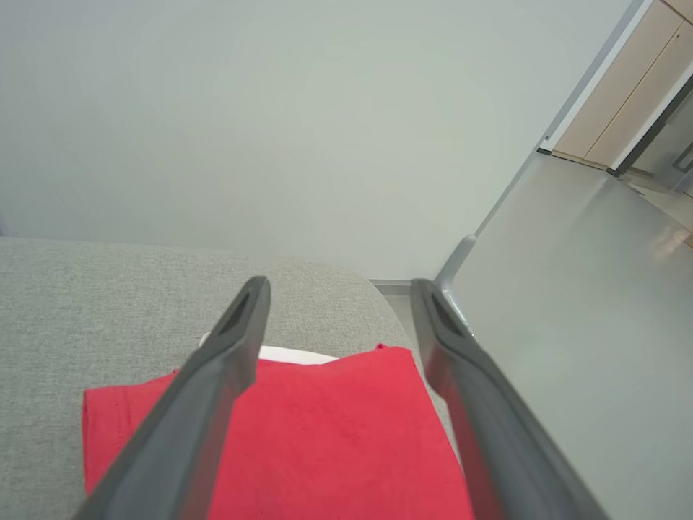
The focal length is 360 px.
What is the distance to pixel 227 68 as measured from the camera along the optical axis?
1.582ft

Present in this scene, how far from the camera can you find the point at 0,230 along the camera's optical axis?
51.8 cm

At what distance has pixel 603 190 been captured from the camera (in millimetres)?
3112

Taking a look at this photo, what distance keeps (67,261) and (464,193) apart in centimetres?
71.8

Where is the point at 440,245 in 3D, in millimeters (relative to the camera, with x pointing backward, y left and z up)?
(-887, -230, 34)

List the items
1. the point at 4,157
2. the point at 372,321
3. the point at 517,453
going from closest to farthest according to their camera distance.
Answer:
the point at 517,453
the point at 372,321
the point at 4,157

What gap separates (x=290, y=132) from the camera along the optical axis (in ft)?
1.882

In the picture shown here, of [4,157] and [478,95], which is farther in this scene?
[478,95]

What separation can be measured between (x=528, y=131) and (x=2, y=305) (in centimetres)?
82.9

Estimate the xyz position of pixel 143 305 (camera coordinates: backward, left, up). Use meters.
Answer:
(-0.274, 0.161, -0.036)

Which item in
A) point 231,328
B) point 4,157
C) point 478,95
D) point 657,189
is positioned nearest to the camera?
point 231,328

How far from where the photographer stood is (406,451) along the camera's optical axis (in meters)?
0.211

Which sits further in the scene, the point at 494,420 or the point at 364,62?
the point at 364,62

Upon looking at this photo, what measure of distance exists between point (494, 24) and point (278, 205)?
45.8 cm

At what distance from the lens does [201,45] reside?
454 mm

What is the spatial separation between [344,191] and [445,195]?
0.762 ft

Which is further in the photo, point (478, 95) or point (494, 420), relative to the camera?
point (478, 95)

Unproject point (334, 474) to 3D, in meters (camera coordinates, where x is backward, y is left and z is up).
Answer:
(-0.189, 0.006, -0.114)

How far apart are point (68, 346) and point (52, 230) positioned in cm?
44.9

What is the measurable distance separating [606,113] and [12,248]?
3971mm

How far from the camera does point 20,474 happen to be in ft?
0.548

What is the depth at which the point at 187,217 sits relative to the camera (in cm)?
61.4

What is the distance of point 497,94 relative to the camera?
0.649 m
